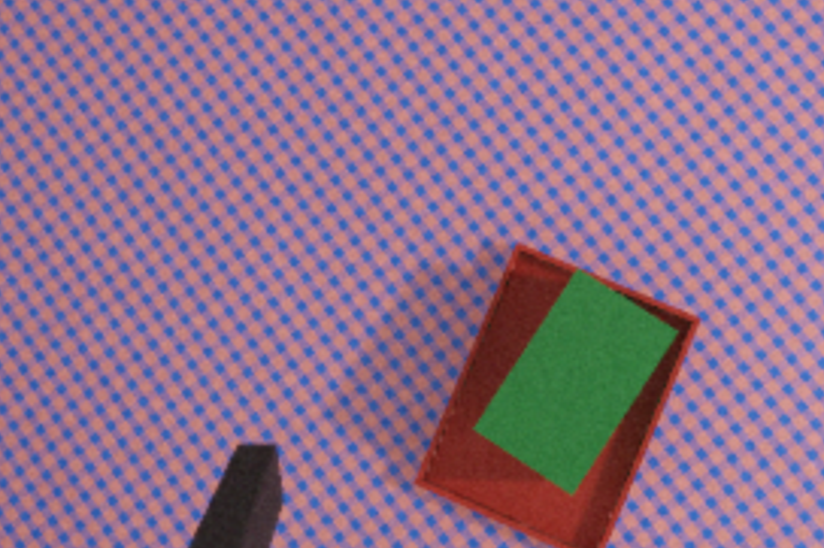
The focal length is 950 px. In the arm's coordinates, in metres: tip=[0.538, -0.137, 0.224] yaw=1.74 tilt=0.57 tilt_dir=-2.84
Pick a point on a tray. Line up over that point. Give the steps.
Tray: pixel (507, 482)
Going straight down, the gripper lands at: (569, 418)
Error right in the picture ≈ -0.028 m
Error up in the picture ≈ -0.031 m
Picture right, in the arm's axes = (cos(yaw), sin(yaw)) = (cos(1.74), sin(1.74)) = (-0.168, 0.986)
Picture up, in the arm's axes = (-sin(yaw), cos(yaw)) = (-0.986, -0.168)
Move = error right × picture right + error up × picture up = -0.028 × (-0.168, 0.986) + (-0.031) × (-0.986, -0.168) = (0.035, -0.022) m
Goal = tip + move = (0.538, -0.137) + (0.035, -0.022) = (0.573, -0.159) m
Length of the move = √(0.035² + (-0.022)²) = 0.041 m
Lined up before moving (within 0.02 m)? 0.041 ≥ 0.02, so no
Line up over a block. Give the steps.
Block: pixel (577, 379)
Going straight down, the gripper lands at: (569, 418)
Error right in the picture ≈ 0.003 m
Error up in the picture ≈ 0.015 m
Picture right, in the arm's axes = (cos(yaw), sin(yaw)) = (cos(1.74), sin(1.74)) = (-0.168, 0.986)
Picture up, in the arm's axes = (-sin(yaw), cos(yaw)) = (-0.986, -0.168)
Move = error right × picture right + error up × picture up = 0.003 × (-0.168, 0.986) + 0.015 × (-0.986, -0.168) = (-0.015, 0.000) m
Goal = tip + move = (0.538, -0.137) + (-0.015, 0.000) = (0.523, -0.137) m
Length of the move = √((-0.015)² + 0.000²) = 0.015 m
Lined up before moving (within 0.02 m)? 0.015 < 0.02, so yes
